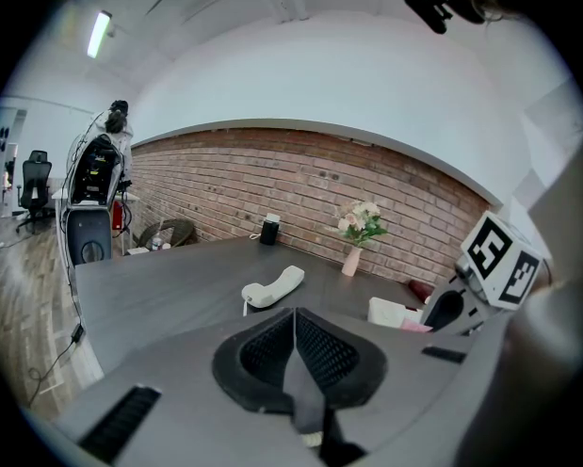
Operator: distance camera the point at x=268, y=294
A. 20.2 inches B. 9.9 inches
Robot: B
Operator: Camera distance of the point at x=362, y=148?
A. 26.4 inches B. 9.3 inches C. 44.6 inches D. 15.6 inches
Robot: A
Operator: I'd like to know the distance between the point at x=202, y=136 and the point at x=364, y=261.
A. 90.5 inches B. 60.6 inches
Robot: B
Operator: I want to know how far the point at x=354, y=184 is from the point at x=297, y=253.
A. 37.8 inches B. 18.9 inches
Robot: B
Operator: Checking: how far is the point at x=364, y=261 from my camera right now?
A. 50.3 inches B. 28.1 inches
Robot: B
Operator: Give me the depth of the point at x=202, y=136.
A. 25.4 inches B. 16.9 inches C. 38.3 inches
Robot: C
Operator: From where this photo was taken, how far away is the point at x=297, y=253?
A. 5.9 inches B. 2.7 inches C. 28.1 inches D. 12.9 inches
Robot: C
